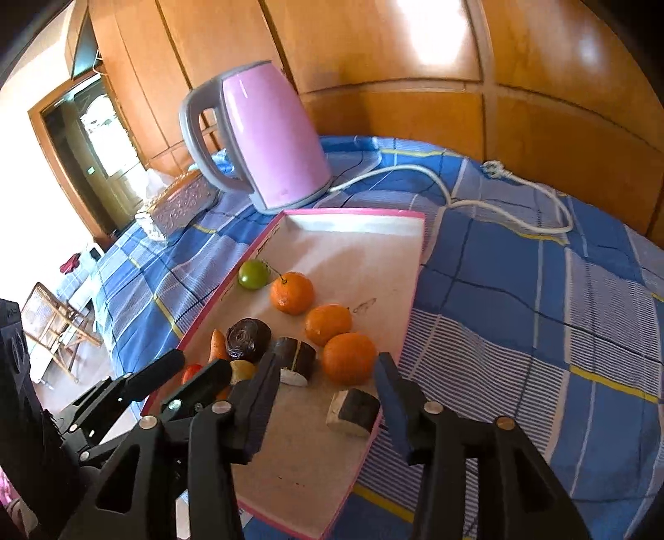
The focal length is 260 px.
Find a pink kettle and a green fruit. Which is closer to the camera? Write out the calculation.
Pink kettle: pixel (266, 137), depth ≈ 29.7 cm
Green fruit: pixel (253, 274), depth ≈ 25.9 cm
Depths: 25.9 < 29.7
Closer: green fruit
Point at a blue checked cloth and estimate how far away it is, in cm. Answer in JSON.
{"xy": [540, 291], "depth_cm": 18.9}
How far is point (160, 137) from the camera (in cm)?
78.6
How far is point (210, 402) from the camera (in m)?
0.117
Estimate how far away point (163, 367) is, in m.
0.151
